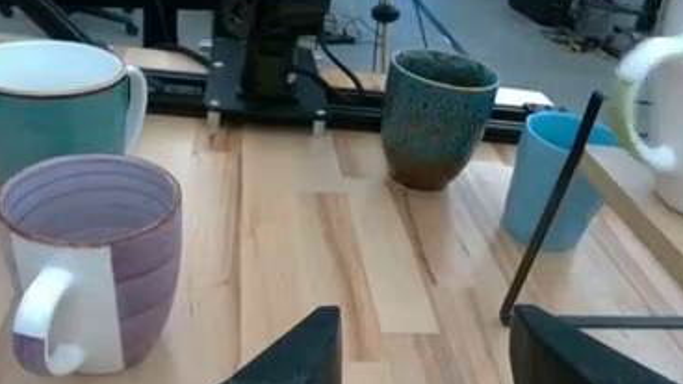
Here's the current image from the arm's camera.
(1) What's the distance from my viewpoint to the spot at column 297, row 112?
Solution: 0.633 m.
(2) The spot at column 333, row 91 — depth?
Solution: 0.670 m.
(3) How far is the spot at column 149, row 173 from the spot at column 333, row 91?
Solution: 0.358 m.
